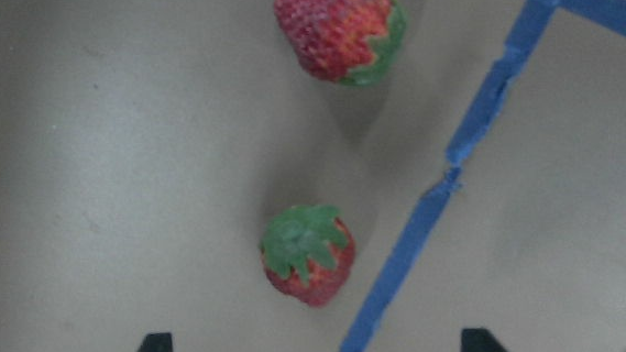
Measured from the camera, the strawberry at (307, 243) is 16 cm away.
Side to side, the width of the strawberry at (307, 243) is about 3 cm.
